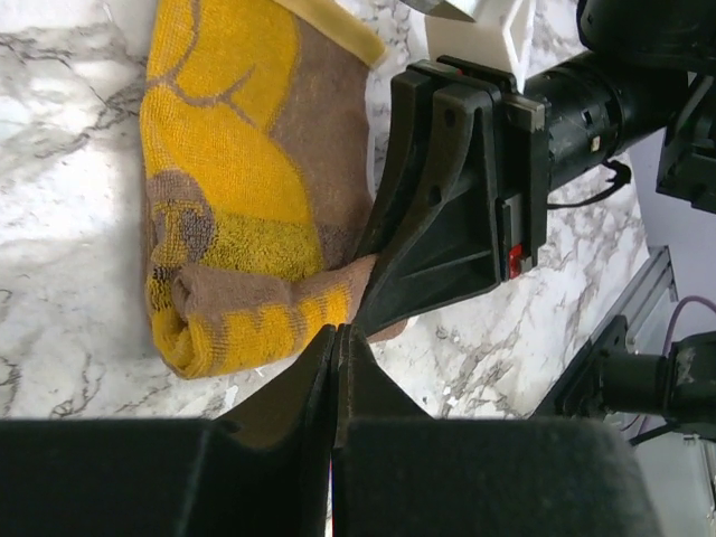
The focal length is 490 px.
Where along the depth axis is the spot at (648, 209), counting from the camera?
Maybe 27.1 in.
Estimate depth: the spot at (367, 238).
Around 9.3 in.
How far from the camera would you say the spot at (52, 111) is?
Its depth is about 7.2 in.
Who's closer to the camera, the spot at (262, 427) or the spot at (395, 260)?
Should be the spot at (262, 427).
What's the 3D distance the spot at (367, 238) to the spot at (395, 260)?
0.9 in or so.
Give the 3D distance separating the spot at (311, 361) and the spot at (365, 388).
Around 0.8 in.
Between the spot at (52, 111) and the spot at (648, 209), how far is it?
Best guess: 28.8 in.
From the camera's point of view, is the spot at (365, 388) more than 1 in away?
Yep.
